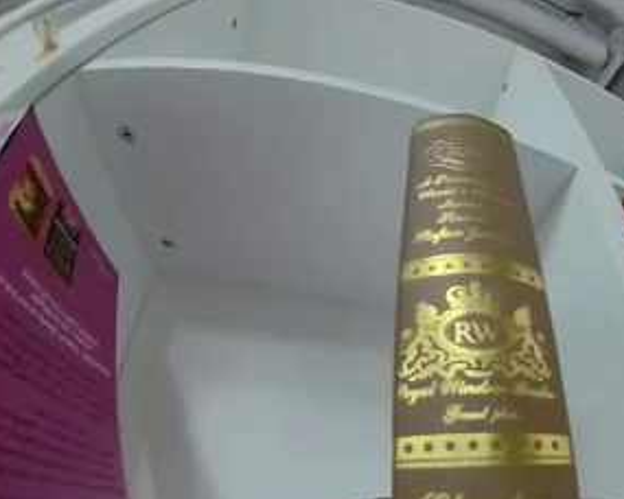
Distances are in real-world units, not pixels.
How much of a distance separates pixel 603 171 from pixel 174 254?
427 mm

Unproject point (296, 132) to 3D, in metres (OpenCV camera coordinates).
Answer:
(-0.014, -0.085, 0.260)

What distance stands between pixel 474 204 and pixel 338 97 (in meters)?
0.153

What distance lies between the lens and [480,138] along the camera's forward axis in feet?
0.436

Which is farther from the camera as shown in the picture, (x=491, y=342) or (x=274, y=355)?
(x=274, y=355)

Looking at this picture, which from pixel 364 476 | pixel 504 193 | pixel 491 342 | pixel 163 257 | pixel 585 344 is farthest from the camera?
pixel 163 257

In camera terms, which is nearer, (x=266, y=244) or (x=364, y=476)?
(x=364, y=476)

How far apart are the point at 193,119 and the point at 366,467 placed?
329 mm

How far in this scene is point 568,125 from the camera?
0.259m

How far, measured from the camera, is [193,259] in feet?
1.303

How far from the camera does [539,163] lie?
0.704 ft

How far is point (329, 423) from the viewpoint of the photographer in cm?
30.9

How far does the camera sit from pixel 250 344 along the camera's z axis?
0.370 metres

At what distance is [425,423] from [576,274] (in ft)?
0.581

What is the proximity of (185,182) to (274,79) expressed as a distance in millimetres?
128

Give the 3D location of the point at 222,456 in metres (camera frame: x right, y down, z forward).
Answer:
(-0.099, 0.184, 0.295)

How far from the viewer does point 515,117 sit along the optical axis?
1.219ft

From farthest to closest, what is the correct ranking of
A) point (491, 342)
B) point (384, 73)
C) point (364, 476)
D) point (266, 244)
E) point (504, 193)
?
point (384, 73)
point (266, 244)
point (364, 476)
point (504, 193)
point (491, 342)

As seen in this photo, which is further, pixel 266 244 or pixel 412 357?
pixel 266 244

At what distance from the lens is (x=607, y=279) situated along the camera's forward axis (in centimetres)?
14.4

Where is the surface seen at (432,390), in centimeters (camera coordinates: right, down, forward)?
(3.1, 3.9, 8.2)

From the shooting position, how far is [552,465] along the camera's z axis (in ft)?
0.191

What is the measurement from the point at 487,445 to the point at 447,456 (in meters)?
0.011
